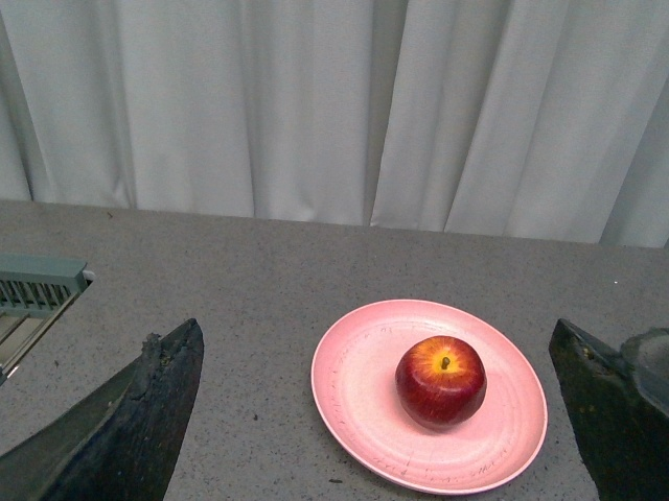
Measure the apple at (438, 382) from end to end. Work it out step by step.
True size ≈ 8.1 cm
Opposite edges: (400, 403), (481, 360)
Size in pixels = sqrt((481 - 400)^2 + (403 - 360)^2) = 92 px
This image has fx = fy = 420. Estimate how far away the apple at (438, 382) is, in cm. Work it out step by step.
Distance from the camera = focal length * true size / size in pixels = 420 * 8.1 / 92 = 37.0 cm
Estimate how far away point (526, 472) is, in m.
0.359
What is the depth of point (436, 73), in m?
0.573
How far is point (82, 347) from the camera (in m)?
0.464
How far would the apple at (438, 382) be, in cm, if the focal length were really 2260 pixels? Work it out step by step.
Distance from the camera = focal length * true size / size in pixels = 2260 * 8.1 / 92 = 199.0 cm
